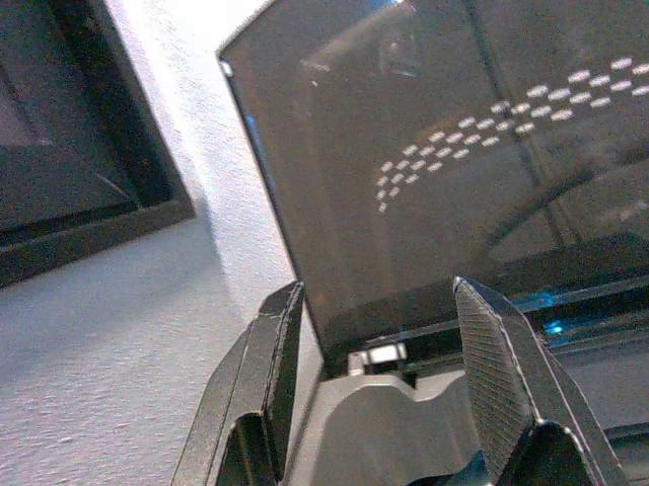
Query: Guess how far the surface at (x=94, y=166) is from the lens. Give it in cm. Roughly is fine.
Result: around 39 cm
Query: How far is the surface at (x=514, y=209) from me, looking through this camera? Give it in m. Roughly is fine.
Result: around 0.28 m
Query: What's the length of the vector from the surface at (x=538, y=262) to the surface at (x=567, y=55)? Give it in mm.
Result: around 136 mm
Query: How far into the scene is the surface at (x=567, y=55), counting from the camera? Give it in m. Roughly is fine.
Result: around 0.25 m
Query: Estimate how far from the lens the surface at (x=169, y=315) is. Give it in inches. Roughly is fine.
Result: around 16 in
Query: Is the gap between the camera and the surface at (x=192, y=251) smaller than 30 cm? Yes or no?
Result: no
